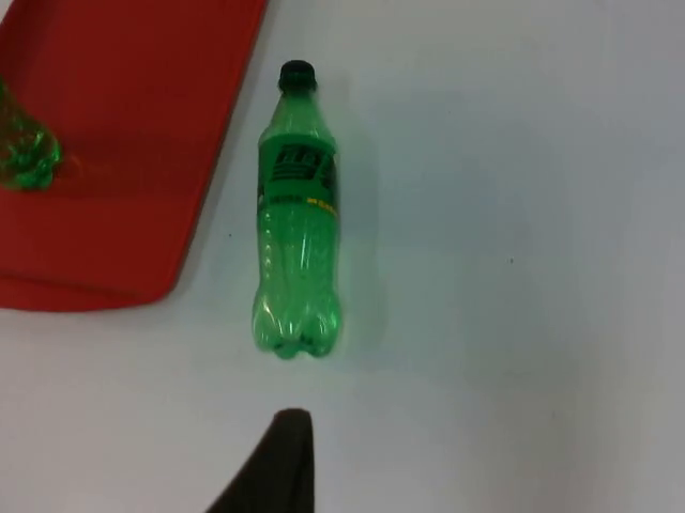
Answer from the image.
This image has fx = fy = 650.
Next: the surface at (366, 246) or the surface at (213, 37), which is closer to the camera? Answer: the surface at (366, 246)
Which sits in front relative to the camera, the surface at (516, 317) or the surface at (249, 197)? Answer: the surface at (516, 317)
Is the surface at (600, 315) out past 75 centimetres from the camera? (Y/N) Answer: N
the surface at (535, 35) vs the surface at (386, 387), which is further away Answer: the surface at (535, 35)
